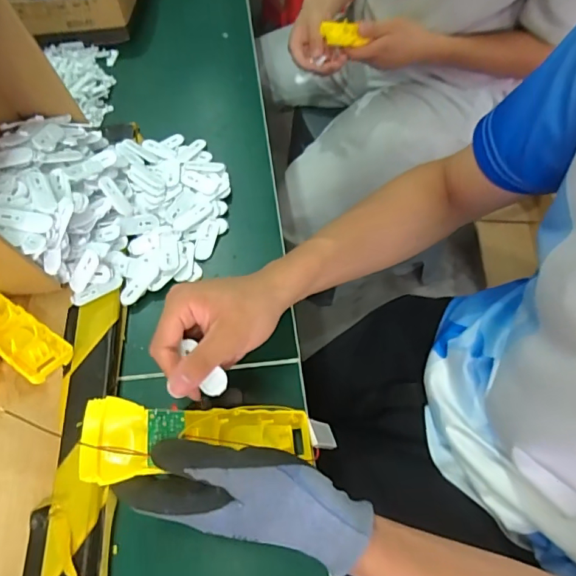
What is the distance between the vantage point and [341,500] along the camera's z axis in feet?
0.997

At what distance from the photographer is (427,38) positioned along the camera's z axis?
0.717 metres

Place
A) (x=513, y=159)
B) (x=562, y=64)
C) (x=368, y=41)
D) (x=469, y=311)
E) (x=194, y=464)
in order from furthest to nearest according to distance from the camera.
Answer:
(x=368, y=41), (x=469, y=311), (x=513, y=159), (x=562, y=64), (x=194, y=464)

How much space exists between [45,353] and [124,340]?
0.218ft

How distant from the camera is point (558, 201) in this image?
0.347m

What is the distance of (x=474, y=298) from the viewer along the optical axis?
53.2 cm

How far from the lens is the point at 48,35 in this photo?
0.641m

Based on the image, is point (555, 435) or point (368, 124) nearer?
point (555, 435)

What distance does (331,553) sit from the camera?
29.6 cm

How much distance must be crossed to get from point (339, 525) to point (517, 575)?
0.135 m

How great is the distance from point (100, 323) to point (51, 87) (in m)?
0.255

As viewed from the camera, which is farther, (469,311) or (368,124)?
(368,124)

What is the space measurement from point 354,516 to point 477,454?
164 mm

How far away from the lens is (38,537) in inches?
12.45

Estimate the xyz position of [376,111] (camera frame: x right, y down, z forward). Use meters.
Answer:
(0.151, -0.313, 0.795)

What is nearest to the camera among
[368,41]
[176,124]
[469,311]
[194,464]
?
[194,464]

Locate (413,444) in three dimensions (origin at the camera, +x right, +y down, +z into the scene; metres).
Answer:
(0.119, 0.152, 0.462)

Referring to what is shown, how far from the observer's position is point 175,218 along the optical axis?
472 mm

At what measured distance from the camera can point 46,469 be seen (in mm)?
343

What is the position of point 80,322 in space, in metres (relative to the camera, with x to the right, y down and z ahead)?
(-0.194, 0.031, 0.404)

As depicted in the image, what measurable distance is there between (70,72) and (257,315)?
506 millimetres

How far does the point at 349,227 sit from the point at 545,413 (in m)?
0.201

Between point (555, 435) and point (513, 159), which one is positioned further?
point (513, 159)
